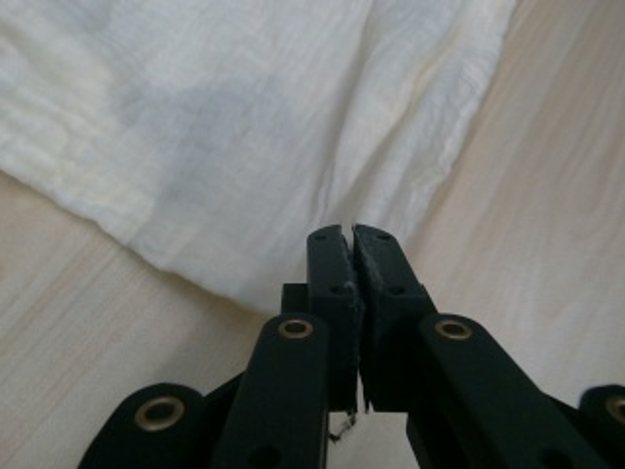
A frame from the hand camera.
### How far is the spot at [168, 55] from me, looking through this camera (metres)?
0.187 metres

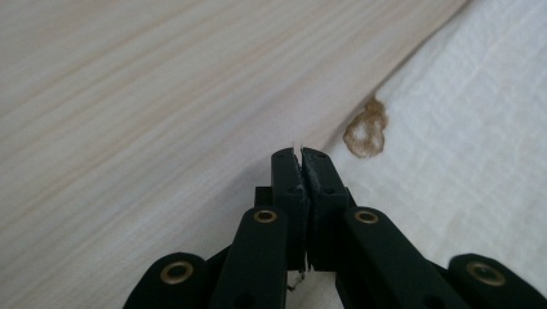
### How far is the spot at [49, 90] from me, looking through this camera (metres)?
0.135 metres

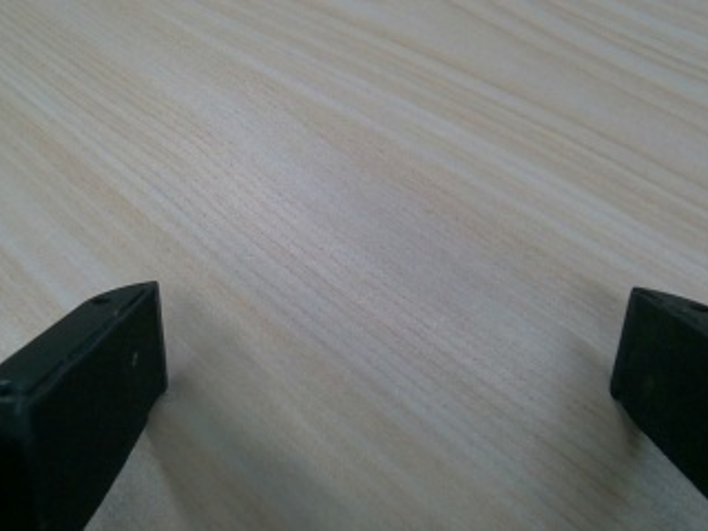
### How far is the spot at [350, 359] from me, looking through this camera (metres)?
0.100 metres

